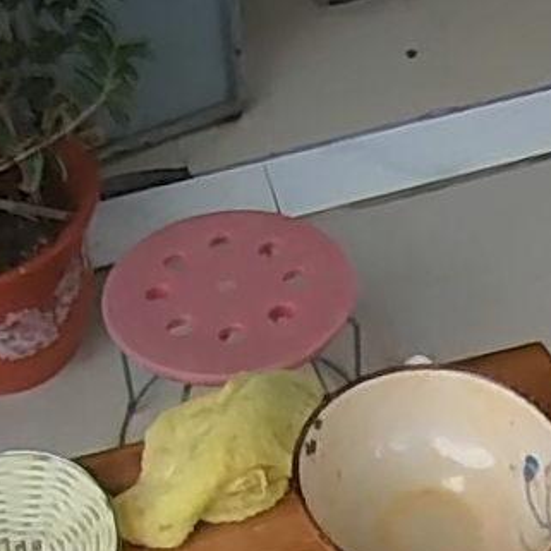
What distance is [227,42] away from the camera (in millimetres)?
1803

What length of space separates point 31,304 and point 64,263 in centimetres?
7.1

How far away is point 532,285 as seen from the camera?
171.6 centimetres

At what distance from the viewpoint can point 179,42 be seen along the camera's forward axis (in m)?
1.726

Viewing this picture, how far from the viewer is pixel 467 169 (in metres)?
1.795

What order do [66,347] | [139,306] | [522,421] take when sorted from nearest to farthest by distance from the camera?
[522,421] → [139,306] → [66,347]

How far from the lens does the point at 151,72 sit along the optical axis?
1.704 meters

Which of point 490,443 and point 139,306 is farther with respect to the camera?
point 139,306

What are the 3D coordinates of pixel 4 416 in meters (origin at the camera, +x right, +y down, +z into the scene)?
(-0.413, 0.214, 1.509)

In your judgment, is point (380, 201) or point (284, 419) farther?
point (380, 201)

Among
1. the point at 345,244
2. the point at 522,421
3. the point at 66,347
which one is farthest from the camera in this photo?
the point at 345,244

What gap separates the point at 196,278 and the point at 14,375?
1.312 ft

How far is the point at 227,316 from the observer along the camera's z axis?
3.981ft

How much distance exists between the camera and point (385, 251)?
1731 mm

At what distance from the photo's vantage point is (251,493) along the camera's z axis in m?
0.672

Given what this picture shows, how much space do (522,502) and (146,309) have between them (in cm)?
65.1

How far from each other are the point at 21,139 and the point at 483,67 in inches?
41.51

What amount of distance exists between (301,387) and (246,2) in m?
1.213

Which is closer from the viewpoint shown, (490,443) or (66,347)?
(490,443)

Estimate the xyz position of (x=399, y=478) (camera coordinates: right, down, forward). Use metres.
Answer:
(0.082, 0.136, 0.678)

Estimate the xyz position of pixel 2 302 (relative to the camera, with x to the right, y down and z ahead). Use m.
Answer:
(-0.363, 0.036, 1.321)

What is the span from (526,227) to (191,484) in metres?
1.231

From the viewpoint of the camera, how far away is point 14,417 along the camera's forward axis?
59.58 inches
